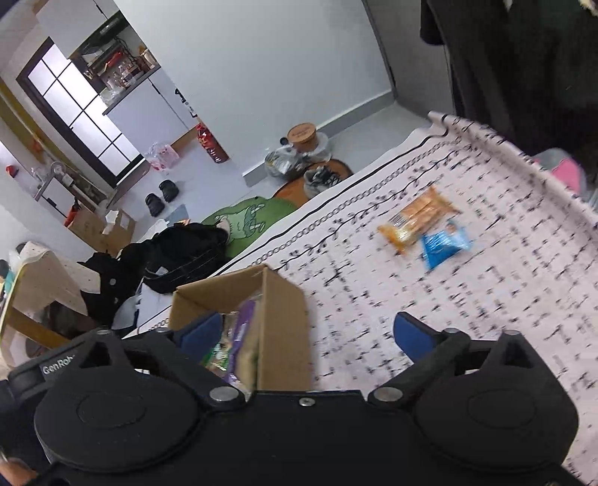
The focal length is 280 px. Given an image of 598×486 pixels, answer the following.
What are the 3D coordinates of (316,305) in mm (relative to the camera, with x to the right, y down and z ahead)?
(11, 77, 353)

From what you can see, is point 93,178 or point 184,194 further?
point 93,178

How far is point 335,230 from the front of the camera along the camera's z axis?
39.4 centimetres

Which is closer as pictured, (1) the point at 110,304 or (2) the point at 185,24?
(2) the point at 185,24

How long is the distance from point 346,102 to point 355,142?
0.23 metres

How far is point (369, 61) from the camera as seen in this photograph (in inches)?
44.88

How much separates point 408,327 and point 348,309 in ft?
0.73

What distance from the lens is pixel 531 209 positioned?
0.27m

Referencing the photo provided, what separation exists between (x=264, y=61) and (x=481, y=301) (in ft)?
3.94

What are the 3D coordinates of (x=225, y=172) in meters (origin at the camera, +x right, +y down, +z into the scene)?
(-0.493, -0.436, 1.584)

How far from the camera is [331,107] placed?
4.172 feet

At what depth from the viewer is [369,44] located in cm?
107.1

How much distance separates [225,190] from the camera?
4.827 feet

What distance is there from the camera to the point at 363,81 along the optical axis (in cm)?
121.3

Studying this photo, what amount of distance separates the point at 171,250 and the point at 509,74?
1158 millimetres

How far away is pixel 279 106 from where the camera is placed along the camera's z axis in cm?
118.3

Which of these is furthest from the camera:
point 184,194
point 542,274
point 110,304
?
point 184,194
